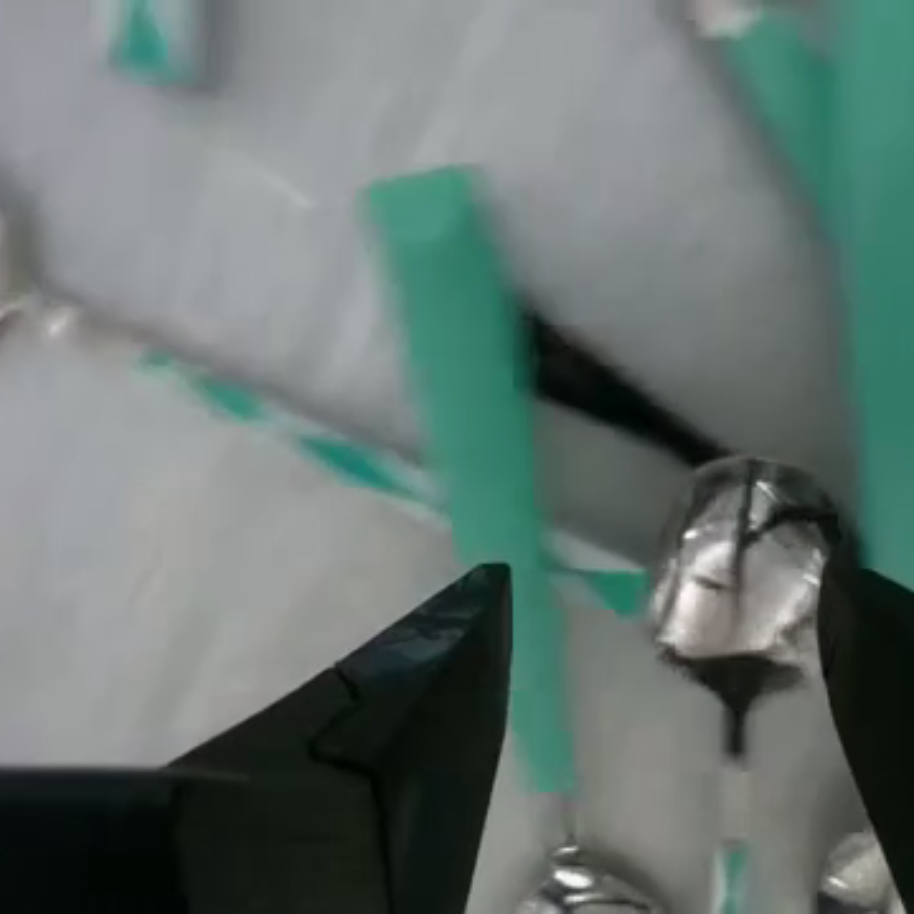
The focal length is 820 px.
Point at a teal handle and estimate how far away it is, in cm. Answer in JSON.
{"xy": [425, 211], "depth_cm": 12.3}
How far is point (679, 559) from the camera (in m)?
0.145
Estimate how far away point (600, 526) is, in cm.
15.5
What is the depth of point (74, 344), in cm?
15.3
